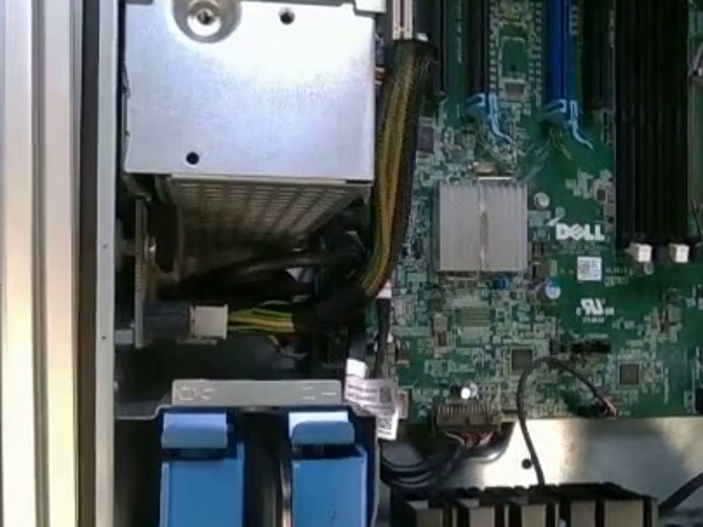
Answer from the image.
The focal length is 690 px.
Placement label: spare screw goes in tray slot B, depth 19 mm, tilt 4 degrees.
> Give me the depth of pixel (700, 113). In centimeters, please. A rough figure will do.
36 centimeters
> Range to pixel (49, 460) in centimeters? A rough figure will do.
31 centimeters
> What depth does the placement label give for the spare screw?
The label gives a depth of 19 mm.
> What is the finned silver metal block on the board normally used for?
Cooling a chip
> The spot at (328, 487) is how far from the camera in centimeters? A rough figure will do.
18 centimeters
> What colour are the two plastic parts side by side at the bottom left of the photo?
Blue
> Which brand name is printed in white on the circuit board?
Dell
